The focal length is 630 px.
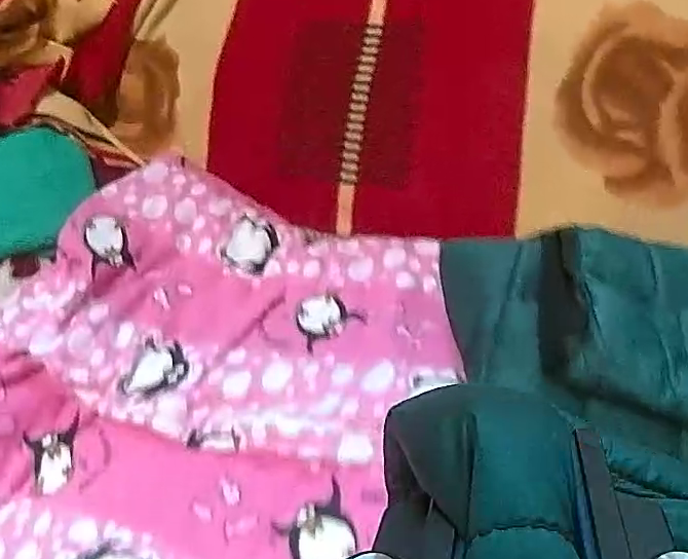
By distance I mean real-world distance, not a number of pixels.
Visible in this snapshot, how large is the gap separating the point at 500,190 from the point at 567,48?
122mm

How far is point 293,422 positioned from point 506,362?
0.392 feet

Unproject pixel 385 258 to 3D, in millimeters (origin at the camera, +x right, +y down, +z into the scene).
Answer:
(30, -15, 453)

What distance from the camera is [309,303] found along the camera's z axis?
433 mm

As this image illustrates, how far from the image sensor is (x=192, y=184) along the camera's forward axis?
1.639ft

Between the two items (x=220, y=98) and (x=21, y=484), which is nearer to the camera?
(x=21, y=484)

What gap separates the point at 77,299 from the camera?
39.8 centimetres

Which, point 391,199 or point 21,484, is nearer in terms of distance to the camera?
point 21,484

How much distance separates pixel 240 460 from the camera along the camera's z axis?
0.337 meters

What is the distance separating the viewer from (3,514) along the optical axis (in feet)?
1.053

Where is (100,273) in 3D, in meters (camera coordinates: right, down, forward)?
(-0.170, -0.005, 0.415)

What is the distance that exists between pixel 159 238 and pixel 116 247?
38mm

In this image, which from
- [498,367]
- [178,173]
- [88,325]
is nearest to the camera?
[498,367]

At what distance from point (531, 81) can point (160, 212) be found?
29.8 cm

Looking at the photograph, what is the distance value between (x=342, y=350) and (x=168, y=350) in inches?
4.52

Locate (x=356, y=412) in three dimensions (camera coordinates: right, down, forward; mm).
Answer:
(6, 71, 338)

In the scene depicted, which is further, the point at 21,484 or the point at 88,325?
the point at 88,325

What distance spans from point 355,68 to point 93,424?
334 millimetres

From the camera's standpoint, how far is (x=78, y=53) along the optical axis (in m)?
0.551

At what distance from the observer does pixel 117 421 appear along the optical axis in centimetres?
36.8

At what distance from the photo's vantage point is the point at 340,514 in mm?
293

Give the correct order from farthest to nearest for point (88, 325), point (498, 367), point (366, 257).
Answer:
point (366, 257) > point (88, 325) > point (498, 367)

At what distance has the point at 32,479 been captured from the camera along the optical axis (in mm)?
346
